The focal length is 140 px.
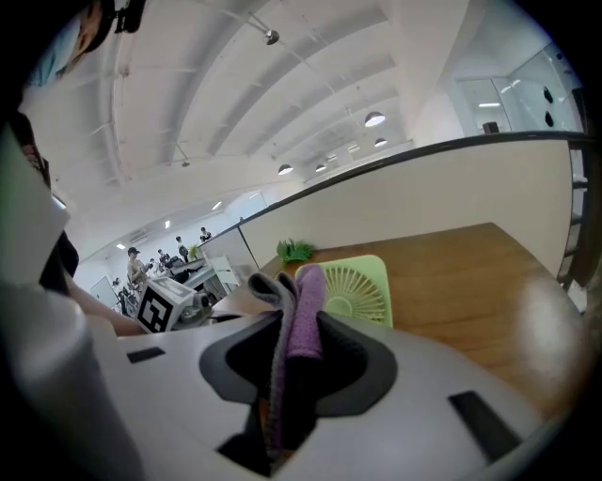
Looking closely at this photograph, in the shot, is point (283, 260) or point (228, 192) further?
point (228, 192)

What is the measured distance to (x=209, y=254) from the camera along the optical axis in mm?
1545

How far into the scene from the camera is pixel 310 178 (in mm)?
6193

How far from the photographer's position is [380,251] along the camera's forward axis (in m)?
0.44

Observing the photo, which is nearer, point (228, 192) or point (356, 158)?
point (228, 192)

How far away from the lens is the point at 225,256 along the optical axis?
0.92m

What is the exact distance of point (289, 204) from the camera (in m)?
0.65

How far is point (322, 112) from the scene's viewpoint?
3.41 m

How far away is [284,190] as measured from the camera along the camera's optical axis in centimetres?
603.4

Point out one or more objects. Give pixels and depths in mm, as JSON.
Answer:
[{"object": "cloth", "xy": [306, 315], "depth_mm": 95}]

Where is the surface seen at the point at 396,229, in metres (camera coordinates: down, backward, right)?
(-0.042, -0.453, 0.337)

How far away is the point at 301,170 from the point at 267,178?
171.1 cm

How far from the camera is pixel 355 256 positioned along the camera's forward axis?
47.8 cm

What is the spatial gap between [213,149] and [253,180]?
178.6cm

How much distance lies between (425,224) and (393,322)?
37.4cm

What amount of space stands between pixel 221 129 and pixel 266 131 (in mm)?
1423

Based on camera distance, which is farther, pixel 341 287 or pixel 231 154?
pixel 231 154

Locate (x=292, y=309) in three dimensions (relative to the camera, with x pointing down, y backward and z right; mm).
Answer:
(48, -95, -7)
